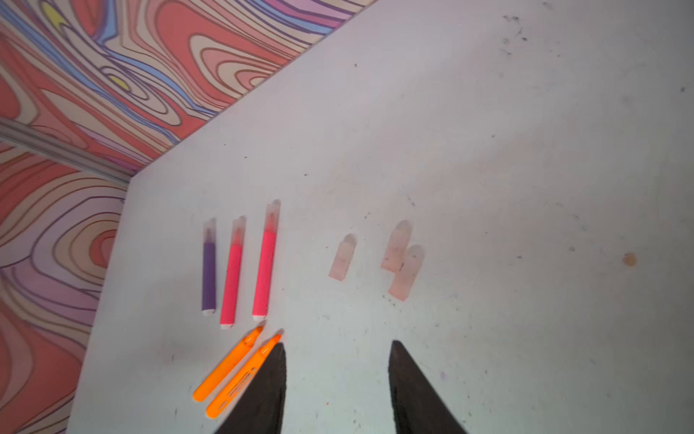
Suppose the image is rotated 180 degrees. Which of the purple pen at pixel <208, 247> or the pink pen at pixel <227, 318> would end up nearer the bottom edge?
The purple pen
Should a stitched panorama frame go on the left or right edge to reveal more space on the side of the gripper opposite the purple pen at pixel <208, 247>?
Right
